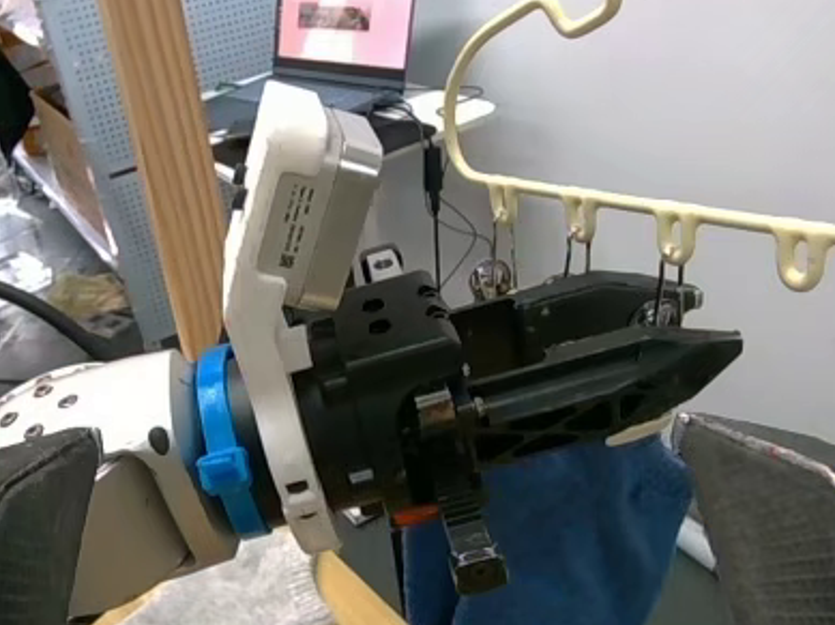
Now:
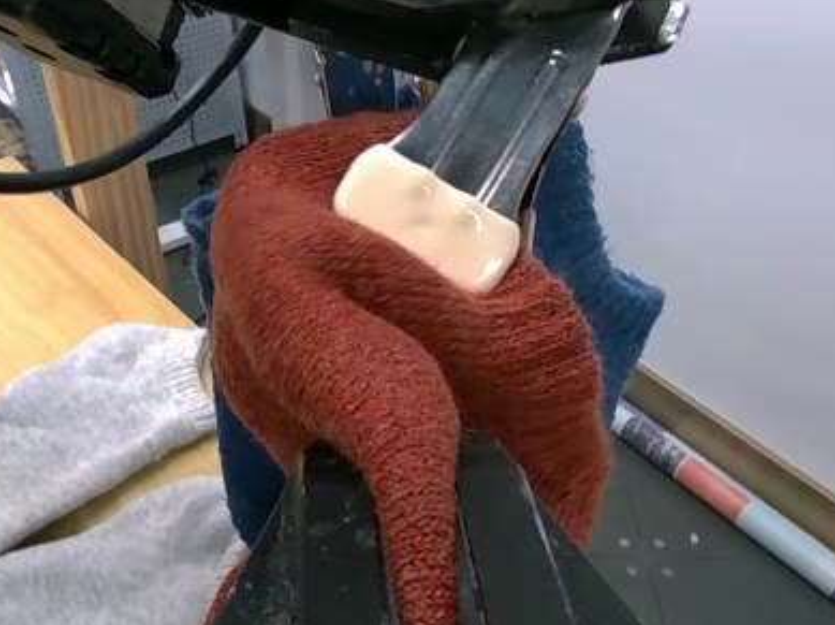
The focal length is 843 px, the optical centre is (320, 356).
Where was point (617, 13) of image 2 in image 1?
moved
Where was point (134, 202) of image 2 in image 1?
hidden
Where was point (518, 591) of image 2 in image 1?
on the gripper
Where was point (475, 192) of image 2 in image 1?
moved
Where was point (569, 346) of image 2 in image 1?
moved
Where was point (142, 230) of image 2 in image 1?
hidden
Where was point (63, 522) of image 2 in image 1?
out of view
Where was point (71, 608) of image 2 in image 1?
out of view
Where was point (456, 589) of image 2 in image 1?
on the gripper
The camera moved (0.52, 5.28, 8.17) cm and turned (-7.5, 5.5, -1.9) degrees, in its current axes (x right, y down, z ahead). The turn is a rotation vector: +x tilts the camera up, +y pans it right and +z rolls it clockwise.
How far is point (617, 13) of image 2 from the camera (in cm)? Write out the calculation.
In image 1: it moved, so can't triangulate
Depth by eye ≈ 10.2 cm
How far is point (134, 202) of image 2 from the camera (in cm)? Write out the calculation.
In image 1: hidden, so can't triangulate
Depth by eye ≈ 55.0 cm
